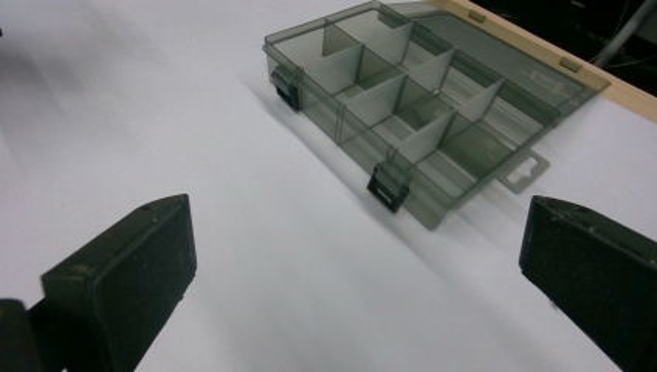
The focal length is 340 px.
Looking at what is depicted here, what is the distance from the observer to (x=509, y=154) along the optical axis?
21.2 cm

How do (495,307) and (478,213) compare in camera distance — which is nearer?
(495,307)

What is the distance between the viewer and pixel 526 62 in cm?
34.5

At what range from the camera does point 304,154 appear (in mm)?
255

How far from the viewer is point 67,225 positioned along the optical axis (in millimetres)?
205

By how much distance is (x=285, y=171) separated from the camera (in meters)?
0.244

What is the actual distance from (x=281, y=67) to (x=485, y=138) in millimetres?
158

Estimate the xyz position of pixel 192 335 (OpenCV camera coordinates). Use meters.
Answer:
(-0.070, 0.078, 0.175)

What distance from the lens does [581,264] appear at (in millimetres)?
72

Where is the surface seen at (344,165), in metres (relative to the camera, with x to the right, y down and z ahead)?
(0.013, -0.016, 0.252)

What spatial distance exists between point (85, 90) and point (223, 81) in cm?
11.1

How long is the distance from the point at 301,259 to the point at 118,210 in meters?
0.122

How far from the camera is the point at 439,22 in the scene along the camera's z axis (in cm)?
38.3

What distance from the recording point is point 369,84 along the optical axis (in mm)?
293

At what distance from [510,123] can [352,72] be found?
13.9cm

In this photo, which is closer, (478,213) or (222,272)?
(222,272)

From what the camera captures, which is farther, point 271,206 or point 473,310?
point 271,206

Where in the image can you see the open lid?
(504, 70)
